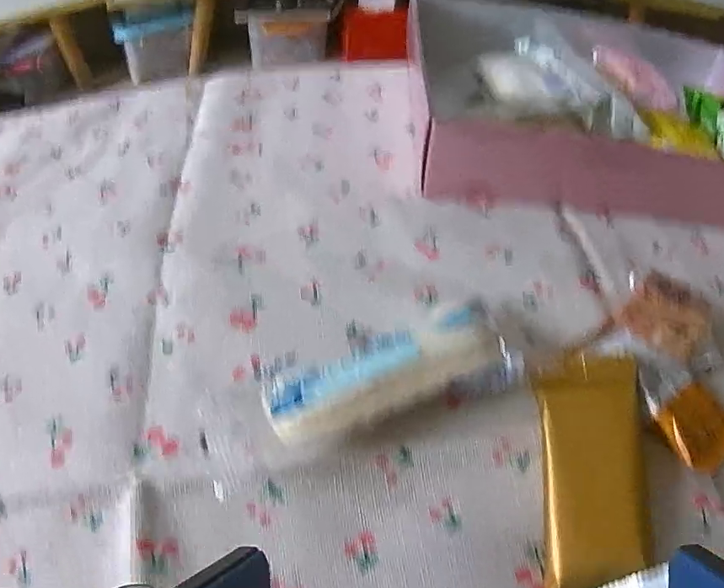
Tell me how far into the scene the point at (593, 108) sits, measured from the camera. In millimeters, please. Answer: 330 millimeters.
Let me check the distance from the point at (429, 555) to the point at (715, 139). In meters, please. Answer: 0.32 meters.
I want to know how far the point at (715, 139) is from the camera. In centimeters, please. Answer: 35 centimeters.
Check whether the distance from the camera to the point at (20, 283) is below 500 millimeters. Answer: Yes.
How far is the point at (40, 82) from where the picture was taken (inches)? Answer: 43 inches.
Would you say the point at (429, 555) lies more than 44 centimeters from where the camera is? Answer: No.
